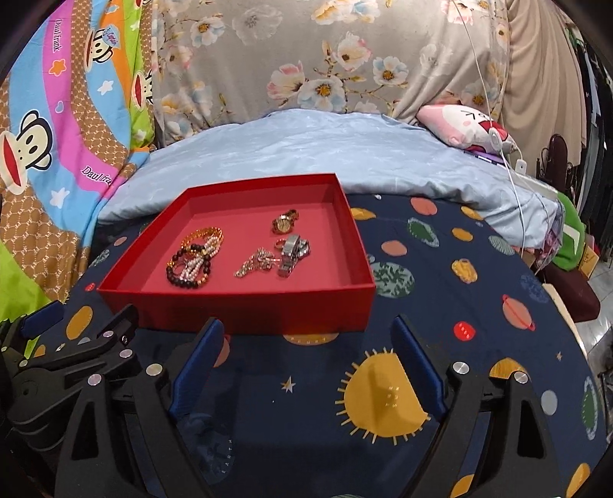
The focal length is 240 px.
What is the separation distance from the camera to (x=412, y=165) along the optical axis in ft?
1.432

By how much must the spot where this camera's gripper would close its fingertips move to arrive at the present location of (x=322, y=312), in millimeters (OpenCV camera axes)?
(8, 1, 31)

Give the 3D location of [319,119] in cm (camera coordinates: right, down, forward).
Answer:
(5.0, -59.3, 89.4)

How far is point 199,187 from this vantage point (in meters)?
0.339

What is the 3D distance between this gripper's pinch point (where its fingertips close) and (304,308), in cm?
2.9

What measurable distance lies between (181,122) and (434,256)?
123.0 cm

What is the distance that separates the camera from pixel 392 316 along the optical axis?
7.35 inches

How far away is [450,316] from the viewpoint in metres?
0.180

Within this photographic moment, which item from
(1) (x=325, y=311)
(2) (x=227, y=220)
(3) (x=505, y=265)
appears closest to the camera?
(1) (x=325, y=311)

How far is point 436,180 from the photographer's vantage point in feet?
1.190

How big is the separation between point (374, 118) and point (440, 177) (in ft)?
2.450

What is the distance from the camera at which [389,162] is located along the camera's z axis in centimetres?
44.8

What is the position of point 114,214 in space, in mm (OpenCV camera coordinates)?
(-385, -87, 349)

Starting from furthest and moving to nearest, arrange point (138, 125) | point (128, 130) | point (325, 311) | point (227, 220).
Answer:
point (138, 125), point (128, 130), point (227, 220), point (325, 311)

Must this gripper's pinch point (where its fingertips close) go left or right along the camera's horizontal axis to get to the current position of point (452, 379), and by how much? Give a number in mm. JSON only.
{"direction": "right", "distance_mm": 49}

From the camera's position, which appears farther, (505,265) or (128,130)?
(128,130)

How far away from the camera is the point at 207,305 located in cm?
15.5

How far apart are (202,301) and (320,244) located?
15.8cm

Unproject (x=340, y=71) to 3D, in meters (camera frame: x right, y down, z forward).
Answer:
(0.141, -0.823, 0.802)

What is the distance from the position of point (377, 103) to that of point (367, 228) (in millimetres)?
955

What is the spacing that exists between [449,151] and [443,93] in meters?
0.476

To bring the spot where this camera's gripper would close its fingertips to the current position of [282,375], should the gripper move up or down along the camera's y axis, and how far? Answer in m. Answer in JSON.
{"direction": "down", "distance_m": 0.047}

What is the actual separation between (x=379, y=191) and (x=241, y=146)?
45.5cm

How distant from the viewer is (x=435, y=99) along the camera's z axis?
80.4cm

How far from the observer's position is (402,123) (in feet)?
2.988

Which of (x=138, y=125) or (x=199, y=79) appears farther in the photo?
(x=199, y=79)

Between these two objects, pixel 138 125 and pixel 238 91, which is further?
pixel 238 91
